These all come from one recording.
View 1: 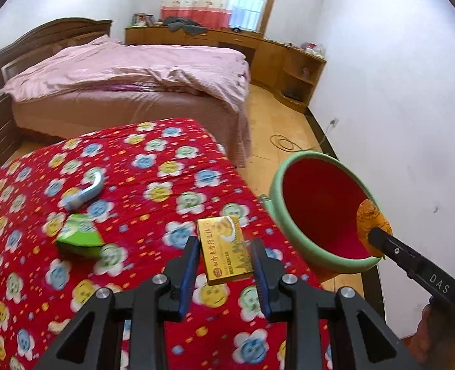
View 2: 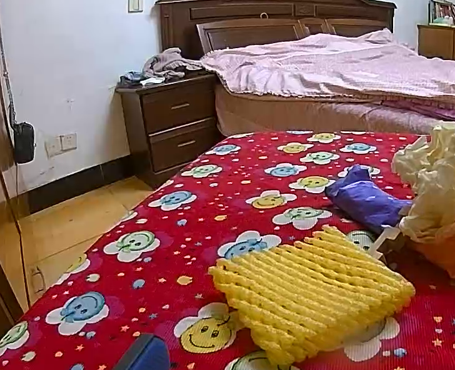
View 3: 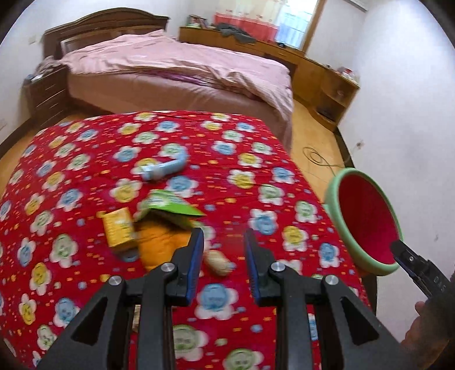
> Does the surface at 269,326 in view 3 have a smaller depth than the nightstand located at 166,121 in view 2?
yes
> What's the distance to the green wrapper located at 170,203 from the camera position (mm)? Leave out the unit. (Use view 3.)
169
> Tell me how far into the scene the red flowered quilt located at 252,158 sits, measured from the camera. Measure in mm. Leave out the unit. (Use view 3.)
298
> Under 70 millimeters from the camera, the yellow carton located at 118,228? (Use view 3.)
no
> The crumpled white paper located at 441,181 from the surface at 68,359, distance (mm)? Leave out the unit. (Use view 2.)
225
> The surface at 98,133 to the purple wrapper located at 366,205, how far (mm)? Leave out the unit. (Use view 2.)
2007
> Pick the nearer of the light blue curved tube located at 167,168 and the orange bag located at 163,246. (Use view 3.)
orange bag
